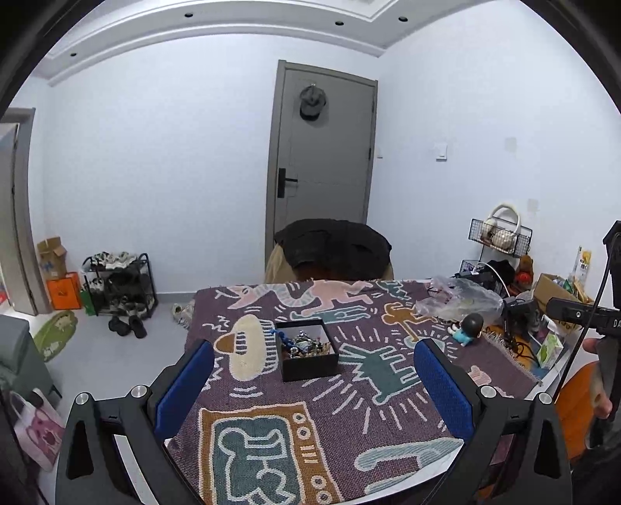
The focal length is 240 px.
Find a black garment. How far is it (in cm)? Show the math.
Location: (350, 249)
Edge pixels: (275, 237), (389, 258)
Apparent span = √((389 − 275)² + (258 − 237)²) = 116 px
Actual span ≈ 48.5 cm
Distance from the camera = focal length × actual span ÷ apparent span = 240 × 48.5 ÷ 116 = 100.3 cm
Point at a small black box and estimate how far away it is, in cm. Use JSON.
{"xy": [294, 369], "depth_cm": 39.9}
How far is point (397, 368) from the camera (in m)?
0.46
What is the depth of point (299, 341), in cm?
49.3
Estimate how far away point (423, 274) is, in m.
1.40
